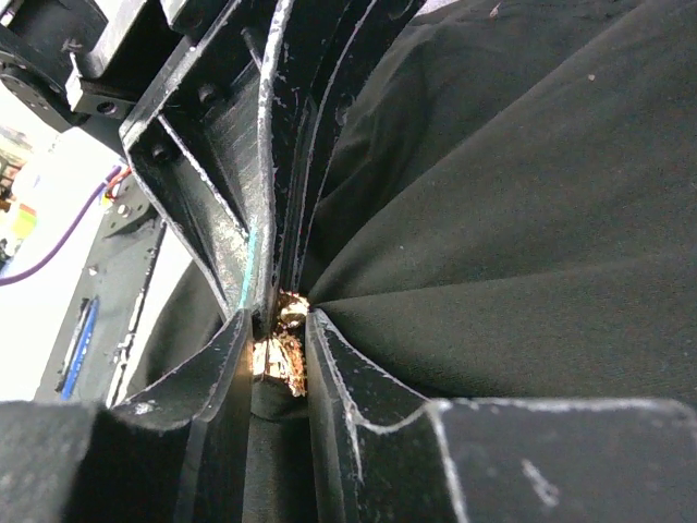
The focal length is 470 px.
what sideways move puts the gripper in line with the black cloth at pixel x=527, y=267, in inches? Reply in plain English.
The arm's lateral step to align the jaws with the black cloth at pixel x=527, y=267 is 2.7 inches to the right.
